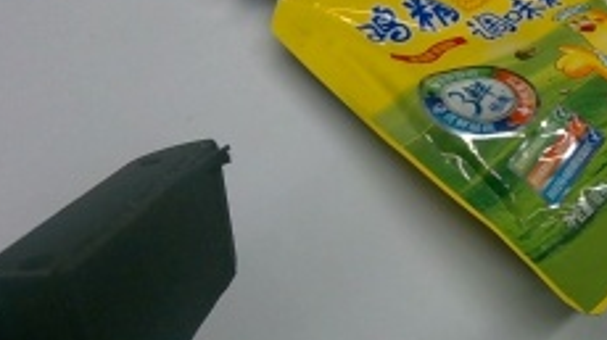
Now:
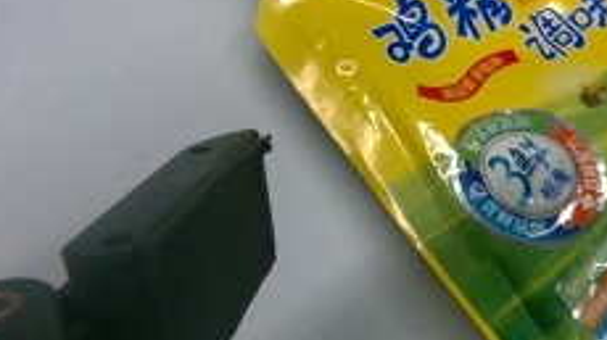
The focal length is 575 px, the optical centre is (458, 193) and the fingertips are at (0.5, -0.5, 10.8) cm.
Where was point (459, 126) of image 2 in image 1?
[424, 76]
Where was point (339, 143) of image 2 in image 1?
[333, 92]
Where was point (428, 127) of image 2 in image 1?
[401, 77]
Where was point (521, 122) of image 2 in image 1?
[470, 73]
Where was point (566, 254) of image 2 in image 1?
[511, 142]
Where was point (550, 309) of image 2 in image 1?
[504, 180]
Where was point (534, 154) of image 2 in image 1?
[482, 89]
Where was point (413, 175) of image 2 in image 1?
[390, 105]
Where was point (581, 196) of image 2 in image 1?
[520, 108]
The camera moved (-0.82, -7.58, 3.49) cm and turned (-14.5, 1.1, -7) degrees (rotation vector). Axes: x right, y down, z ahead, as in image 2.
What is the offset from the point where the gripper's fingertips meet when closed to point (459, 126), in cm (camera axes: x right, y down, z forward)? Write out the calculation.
Match in image 1: (424, 76)
Lens distortion: small
Without the rotation = (424, 76) rotated by (14.5, -1.1, 7) degrees = (435, -92)
Parallax in y = -92 - 126 = -218 px
Pixels from centre = -92 - 193 = -285 px
Depth = (focal length * move down - pixels from centre * move ahead) / parallax = (575 * (-7.58) - (-285) * 3.49) / (-218) = (-4358.5 - (-994.65)) / (-218) = -3363.85 / (-218) = 15.4 cm
Right of the camera = (x - centre x) * depth / focal length = (459 - 458) * 15.4 / 575 = 0.0 cm
Down from the camera = (y - centre y) * depth / focal length = (126 - 193) * 15.4 / 575 = -1.8 cm
Offset = (right, down, depth) - fingertips = (0.0, -1.8, 15.4) - (0.5, -0.5, 10.8) = (-0.5, -1.3, 4.6) cm
Between the fingers? no
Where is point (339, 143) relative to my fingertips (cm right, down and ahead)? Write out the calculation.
Match in image 1: (333, 92)
Lens distortion: small
Without the rotation = (333, 92) rotated by (14.5, -1.1, 7) degrees = (334, -86)
Parallax in y = -86 - 143 = -229 px
Pixels from centre = -86 - 193 = -279 px
Depth = (focal length * move down - pixels from centre * move ahead) / parallax = (575 * (-7.58) - (-279) * 3.49) / (-229) = (-4358.5 - (-973.71)) / (-229) = -3384.79 / (-229) = 14.8 cm
Right of the camera = (x - centre x) * depth / focal length = (339 - 458) * 14.8 / 575 = -3.1 cm
Down from the camera = (y - centre y) * depth / focal length = (143 - 193) * 14.8 / 575 = -1.3 cm
Offset = (right, down, depth) - fingertips = (-3.1, -1.3, 14.8) - (0.5, -0.5, 10.8) = (-3.6, -0.8, 4.0) cm
Between the fingers? no
